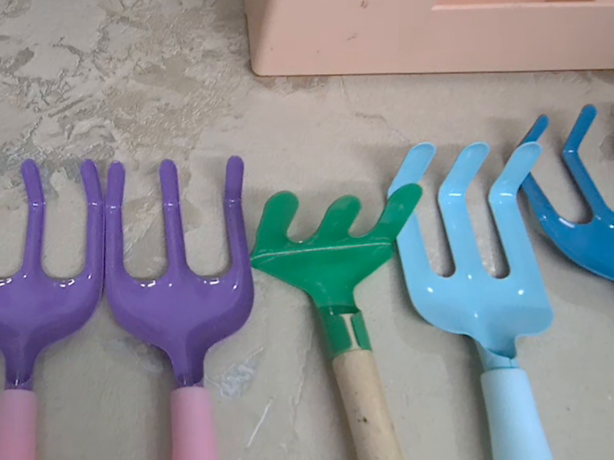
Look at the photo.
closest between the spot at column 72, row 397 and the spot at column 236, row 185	the spot at column 72, row 397
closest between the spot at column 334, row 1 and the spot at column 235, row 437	the spot at column 235, row 437
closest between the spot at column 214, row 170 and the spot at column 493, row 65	the spot at column 214, row 170
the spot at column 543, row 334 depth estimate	297 mm
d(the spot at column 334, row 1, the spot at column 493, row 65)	111 mm
